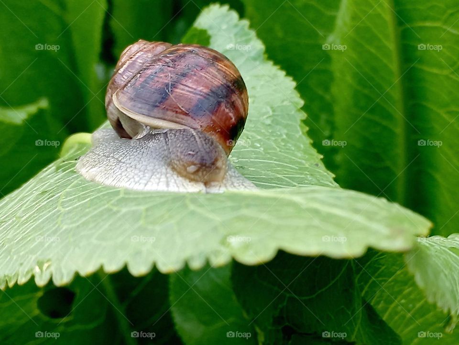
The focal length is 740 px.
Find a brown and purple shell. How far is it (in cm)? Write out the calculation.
Location: (177, 92)
Edge pixels: (109, 83), (247, 102)
Span in the image = sqrt((247 - 109)**2 + (102 - 83)**2) = 139 px
True span ~ 3.3 cm
Distance from the camera = focal length * true span / span in the image = 740 * 3.3 / 139 = 17.6 cm
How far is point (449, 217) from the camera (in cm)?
22.1
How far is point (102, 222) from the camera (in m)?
0.140
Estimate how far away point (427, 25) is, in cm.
21.5
